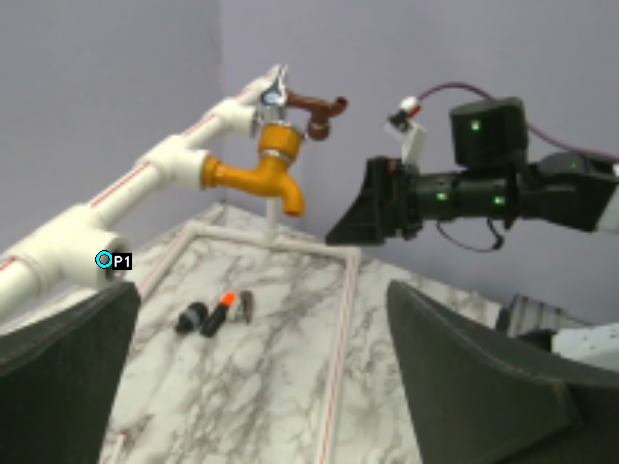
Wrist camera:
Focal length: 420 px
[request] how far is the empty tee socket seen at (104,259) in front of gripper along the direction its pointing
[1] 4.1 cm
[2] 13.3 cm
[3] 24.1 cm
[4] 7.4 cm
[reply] 4
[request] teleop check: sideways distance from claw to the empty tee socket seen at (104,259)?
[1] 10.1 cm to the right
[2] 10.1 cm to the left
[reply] 2
